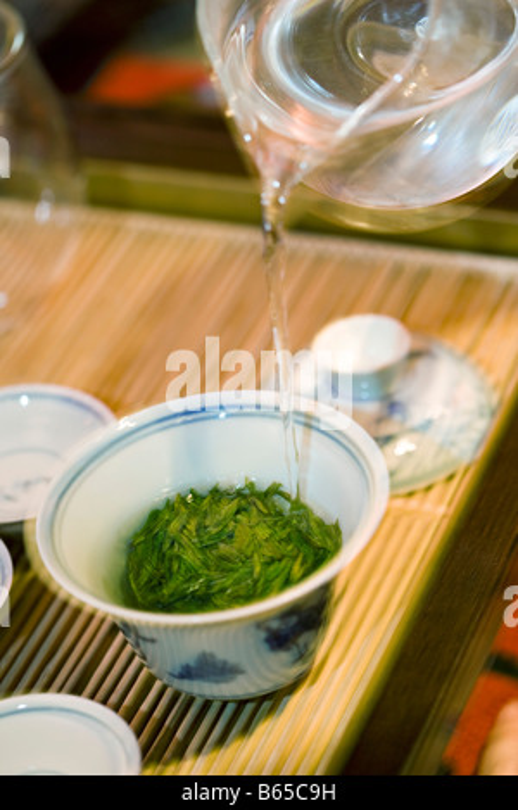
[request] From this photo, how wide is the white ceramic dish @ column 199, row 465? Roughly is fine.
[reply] About 10 cm across.
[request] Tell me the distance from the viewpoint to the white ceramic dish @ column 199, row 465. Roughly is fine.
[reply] Estimated at 51 cm.
